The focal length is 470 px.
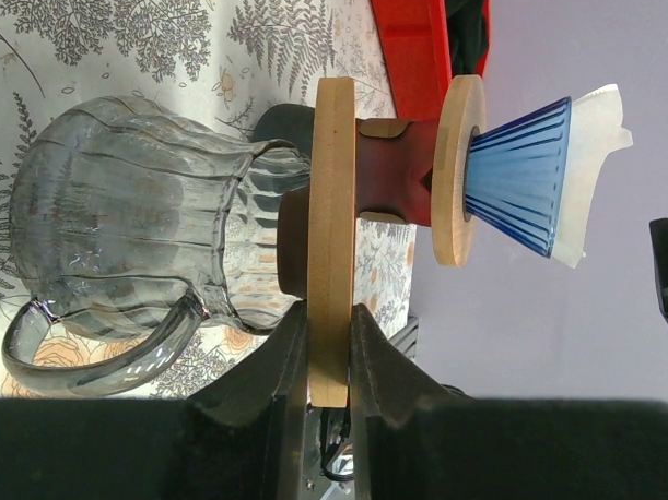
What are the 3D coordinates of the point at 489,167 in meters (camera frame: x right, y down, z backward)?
(0.089, -0.048, -0.270)

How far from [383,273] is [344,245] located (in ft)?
1.697

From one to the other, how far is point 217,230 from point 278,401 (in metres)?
0.092

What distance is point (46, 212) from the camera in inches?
6.57

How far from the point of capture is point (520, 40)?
759 millimetres

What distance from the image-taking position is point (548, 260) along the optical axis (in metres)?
0.774

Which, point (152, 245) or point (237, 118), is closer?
point (152, 245)

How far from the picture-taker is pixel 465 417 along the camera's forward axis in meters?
0.033

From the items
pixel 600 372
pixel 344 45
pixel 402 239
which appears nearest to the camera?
pixel 344 45

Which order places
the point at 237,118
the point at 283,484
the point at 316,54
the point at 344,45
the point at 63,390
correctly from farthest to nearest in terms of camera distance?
1. the point at 344,45
2. the point at 316,54
3. the point at 237,118
4. the point at 63,390
5. the point at 283,484

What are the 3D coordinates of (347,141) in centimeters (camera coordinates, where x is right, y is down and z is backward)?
(0.4, -3.0, -12.8)

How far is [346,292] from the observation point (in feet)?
0.408

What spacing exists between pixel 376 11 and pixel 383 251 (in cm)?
28.7

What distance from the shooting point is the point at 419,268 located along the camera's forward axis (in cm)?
85.7

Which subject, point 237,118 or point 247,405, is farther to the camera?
point 237,118

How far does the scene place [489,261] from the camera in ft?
2.656

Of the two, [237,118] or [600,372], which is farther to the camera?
[600,372]

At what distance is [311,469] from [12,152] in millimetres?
409

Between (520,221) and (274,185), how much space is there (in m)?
0.161

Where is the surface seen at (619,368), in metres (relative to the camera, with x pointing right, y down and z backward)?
(0.461, 0.191, -0.747)

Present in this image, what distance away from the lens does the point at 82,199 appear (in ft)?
0.542

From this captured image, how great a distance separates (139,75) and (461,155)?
0.562ft

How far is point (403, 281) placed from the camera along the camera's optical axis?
0.748 meters
